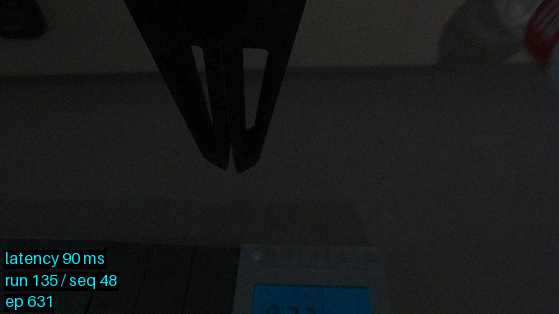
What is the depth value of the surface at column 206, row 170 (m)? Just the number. 0.286
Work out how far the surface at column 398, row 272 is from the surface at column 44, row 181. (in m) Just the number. 0.272
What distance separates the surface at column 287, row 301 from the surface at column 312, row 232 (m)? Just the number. 0.056
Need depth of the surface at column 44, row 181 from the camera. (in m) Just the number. 0.286
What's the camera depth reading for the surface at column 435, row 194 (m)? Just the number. 0.262
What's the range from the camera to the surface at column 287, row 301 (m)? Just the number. 0.202
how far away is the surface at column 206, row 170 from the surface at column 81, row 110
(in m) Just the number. 0.154
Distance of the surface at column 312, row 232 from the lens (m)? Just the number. 0.246
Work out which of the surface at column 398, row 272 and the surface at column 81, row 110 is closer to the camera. surface at column 398, row 272
